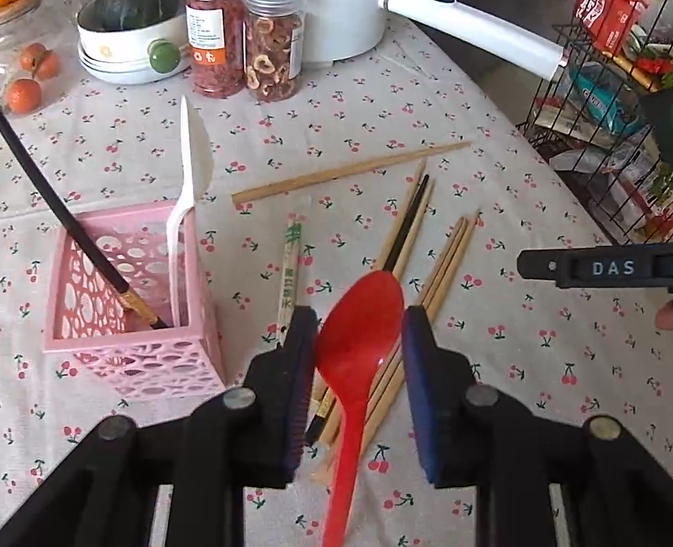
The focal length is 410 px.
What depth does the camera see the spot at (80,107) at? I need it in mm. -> 355
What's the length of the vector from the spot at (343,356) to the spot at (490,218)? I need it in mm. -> 267
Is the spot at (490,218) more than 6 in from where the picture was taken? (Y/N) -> Y
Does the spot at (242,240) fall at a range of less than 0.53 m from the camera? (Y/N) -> Y
